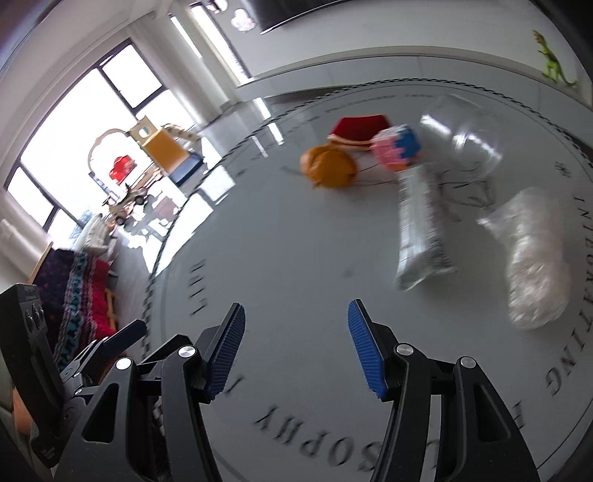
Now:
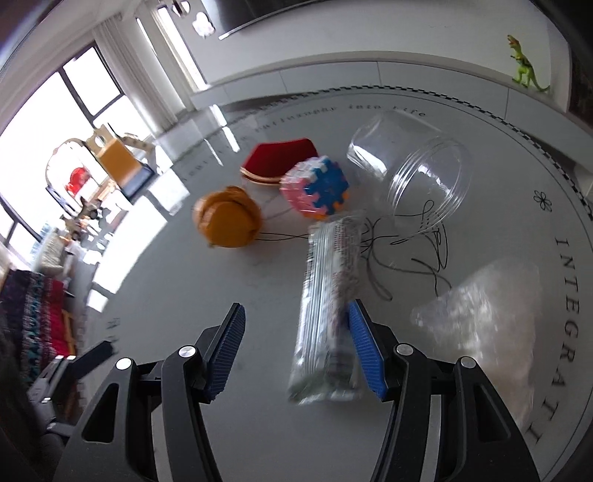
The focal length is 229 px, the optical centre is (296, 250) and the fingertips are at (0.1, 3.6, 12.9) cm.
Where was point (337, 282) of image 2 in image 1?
[428, 198]
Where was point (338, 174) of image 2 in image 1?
[413, 138]
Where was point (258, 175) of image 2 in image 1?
[347, 139]
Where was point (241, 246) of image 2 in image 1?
[341, 187]
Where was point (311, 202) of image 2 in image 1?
[398, 155]
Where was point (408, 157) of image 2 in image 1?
[464, 124]
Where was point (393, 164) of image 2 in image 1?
[454, 129]
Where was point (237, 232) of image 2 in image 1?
[341, 175]
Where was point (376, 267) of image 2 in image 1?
[446, 202]
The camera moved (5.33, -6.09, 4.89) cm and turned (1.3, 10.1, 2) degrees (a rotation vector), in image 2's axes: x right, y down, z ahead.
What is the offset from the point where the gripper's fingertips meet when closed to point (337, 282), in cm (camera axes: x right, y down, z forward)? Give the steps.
In image 1: (428, 198)
Lens distortion: too large to triangulate
Depth ~ 13.2 cm
Right of the camera = (x - centre x) * depth / focal length = (337 - 296) * 13.2 / 229 = 2.4 cm
Down from the camera = (y - centre y) * depth / focal length = (282 - 250) * 13.2 / 229 = 1.8 cm
From the fingertips = (right, down, depth) - fingertips = (2.4, 1.8, 13.2) - (0.1, 3.6, 12.9) = (2.3, -1.8, 0.3) cm
Between the fingers? maybe
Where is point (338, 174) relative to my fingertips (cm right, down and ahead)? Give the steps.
In image 1: (413, 138)
Lens distortion: too large to triangulate
Depth ~ 17.9 cm
Right of the camera ~ 3.5 cm
Down from the camera ~ -6.2 cm
From the fingertips = (right, down, depth) - fingertips = (3.5, -6.2, 17.9) - (0.1, 3.6, 12.9) = (3.4, -9.8, 5.0) cm
Between the fingers? no
